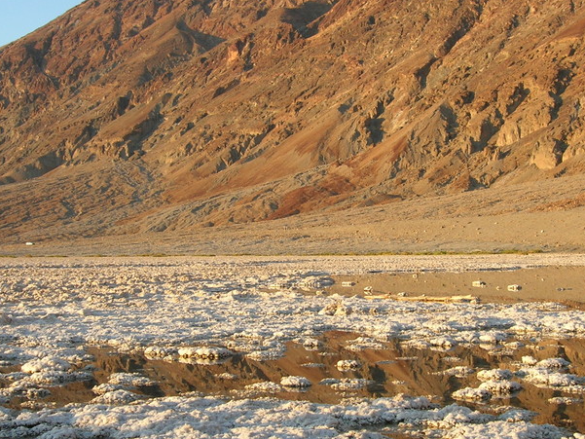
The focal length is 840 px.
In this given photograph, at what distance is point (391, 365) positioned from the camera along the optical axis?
10.8 m

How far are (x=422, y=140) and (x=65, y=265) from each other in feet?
131

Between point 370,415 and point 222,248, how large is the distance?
47.5 m

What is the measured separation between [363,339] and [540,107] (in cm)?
5974

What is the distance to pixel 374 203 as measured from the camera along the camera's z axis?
68256 mm

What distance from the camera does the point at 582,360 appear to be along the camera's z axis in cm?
1062

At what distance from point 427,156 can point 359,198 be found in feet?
24.6

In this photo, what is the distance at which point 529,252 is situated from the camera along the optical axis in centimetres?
3816

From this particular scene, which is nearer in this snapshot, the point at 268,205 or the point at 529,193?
the point at 529,193

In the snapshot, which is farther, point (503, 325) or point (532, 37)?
point (532, 37)

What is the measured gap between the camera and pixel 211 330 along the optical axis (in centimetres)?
1422

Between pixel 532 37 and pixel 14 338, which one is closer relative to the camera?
pixel 14 338

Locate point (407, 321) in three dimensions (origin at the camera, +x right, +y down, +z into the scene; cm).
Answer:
(203, 181, 1473)

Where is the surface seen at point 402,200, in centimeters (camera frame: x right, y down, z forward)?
(886, -156, 6712)

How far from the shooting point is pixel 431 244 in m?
45.5

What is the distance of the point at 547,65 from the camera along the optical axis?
71.9 metres

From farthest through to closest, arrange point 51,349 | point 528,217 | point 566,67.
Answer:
point 566,67, point 528,217, point 51,349

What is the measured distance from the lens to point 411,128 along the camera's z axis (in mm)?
76300

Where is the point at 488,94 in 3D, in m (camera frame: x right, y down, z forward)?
(17.39, -11.07, 73.90)

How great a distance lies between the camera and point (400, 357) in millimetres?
11376

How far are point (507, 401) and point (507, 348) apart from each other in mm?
3306

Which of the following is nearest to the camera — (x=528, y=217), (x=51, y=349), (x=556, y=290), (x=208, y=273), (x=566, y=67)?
(x=51, y=349)

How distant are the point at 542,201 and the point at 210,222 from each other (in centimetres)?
3210
